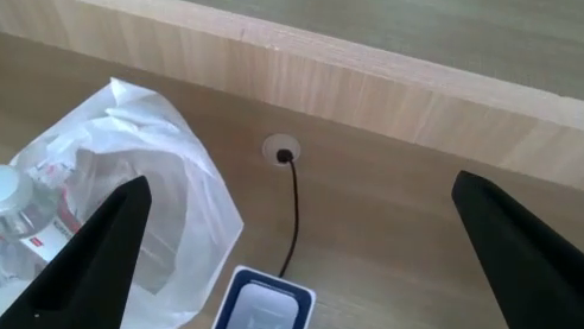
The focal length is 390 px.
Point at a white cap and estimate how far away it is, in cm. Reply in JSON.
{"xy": [2, 185], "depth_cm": 32.4}
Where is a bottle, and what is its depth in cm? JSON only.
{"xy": [29, 219], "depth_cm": 34.2}
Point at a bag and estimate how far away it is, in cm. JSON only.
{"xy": [124, 138], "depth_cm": 43.1}
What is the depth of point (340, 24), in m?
0.375
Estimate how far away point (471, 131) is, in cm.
56.0
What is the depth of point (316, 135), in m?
0.627
